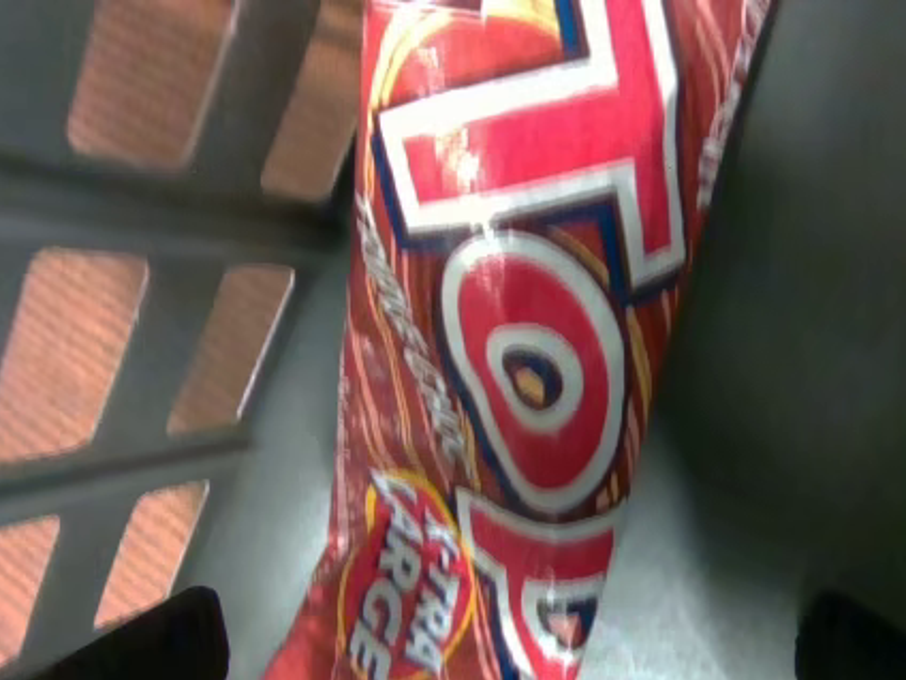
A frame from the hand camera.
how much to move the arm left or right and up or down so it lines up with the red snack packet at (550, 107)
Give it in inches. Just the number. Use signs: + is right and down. [0.2, -2.6]
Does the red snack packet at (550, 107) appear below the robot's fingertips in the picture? no
